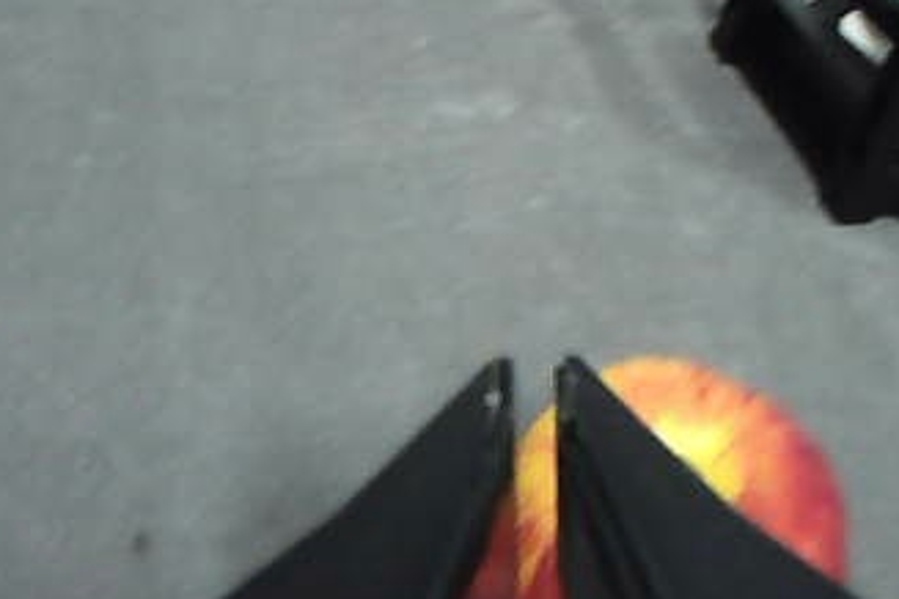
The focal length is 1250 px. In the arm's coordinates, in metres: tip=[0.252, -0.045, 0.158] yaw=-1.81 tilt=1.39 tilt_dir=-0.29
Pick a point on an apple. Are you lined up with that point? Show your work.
Apple: at (765, 468)
Going straight down, the gripper lands: below the image
Gap right in the image ~ 0.068 m
Gap up in the image ~ 0.093 m
Image right, in the arm's axes = (cos(yaw), sin(yaw)) = (cos(-1.81), sin(-1.81)) = (-0.237, -0.972)
Image up, in the arm's axes = (-sin(yaw), cos(yaw)) = (0.972, -0.237)
Move = gap right * image right + gap up * image up = 0.068 * (-0.237, -0.972) + 0.093 * (0.972, -0.237) = (0.074, -0.088) m
Target = tip + move = (0.252, -0.045) + (0.074, -0.088) = (0.326, -0.133) m
Length of the move = sqrt(0.074**2 + (-0.088)**2) = 0.115 m
Lined up (within 0.02 m)? 0.115 >= 0.02, so no
